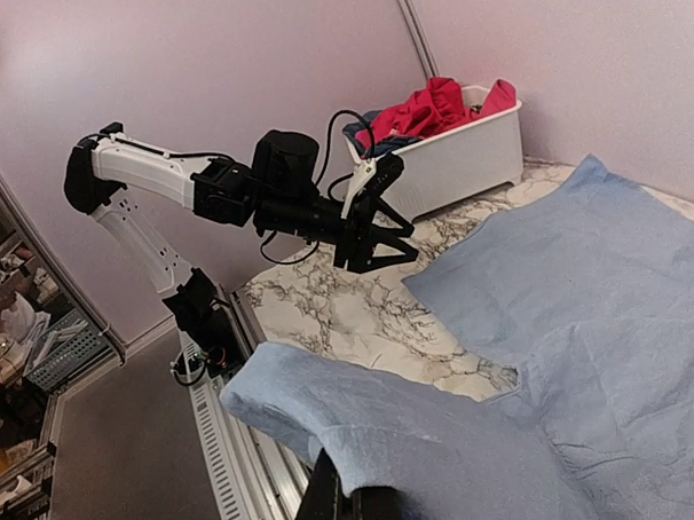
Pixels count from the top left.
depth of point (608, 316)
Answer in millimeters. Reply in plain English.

That's 427mm.

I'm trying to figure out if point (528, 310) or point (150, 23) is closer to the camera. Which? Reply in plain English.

Point (528, 310), by the look of it.

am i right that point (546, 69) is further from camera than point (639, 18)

yes

